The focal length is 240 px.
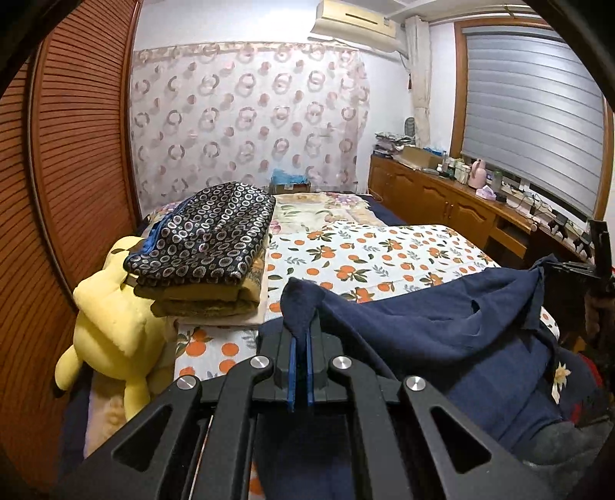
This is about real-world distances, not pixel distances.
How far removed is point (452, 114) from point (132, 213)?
2.581 meters

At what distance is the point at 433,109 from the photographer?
1.737 metres

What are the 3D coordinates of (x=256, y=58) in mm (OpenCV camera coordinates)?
(-385, -1686, 1451)

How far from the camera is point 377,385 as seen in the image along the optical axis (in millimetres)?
63

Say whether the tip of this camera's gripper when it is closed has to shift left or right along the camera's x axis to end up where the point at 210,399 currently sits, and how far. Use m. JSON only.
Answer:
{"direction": "left", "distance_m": 0.028}

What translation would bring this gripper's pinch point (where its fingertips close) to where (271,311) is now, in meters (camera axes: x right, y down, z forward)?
(-0.041, 0.036, 0.181)

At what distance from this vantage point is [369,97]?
6.264 feet

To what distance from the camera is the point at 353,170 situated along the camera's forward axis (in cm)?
224.1

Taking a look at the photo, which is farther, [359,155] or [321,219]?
[359,155]

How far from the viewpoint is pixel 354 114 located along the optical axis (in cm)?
194.6

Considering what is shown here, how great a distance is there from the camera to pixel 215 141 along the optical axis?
173.7 centimetres

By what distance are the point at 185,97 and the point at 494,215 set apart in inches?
95.41

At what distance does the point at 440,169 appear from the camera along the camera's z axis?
5.641 ft

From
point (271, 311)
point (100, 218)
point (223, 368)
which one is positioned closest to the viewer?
point (223, 368)

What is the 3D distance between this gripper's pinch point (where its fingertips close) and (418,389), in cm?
8.1

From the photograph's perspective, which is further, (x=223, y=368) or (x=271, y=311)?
(x=271, y=311)

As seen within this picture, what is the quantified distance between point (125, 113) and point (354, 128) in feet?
6.392

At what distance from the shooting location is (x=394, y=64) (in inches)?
68.48

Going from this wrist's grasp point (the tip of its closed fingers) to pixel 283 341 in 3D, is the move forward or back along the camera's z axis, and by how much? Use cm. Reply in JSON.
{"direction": "back", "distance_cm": 4.4}

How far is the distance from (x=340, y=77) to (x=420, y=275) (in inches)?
85.68

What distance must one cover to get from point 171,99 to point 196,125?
0.348 meters

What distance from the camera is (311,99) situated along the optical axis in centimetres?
178.9

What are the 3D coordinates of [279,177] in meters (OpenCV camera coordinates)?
(-0.198, -0.726, 2.028)

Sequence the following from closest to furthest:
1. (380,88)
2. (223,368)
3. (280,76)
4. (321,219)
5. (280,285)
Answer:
(223,368) → (280,285) → (321,219) → (280,76) → (380,88)

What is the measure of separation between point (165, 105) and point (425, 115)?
237.2 centimetres

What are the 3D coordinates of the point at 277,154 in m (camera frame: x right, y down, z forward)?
(-0.220, -0.934, 1.983)
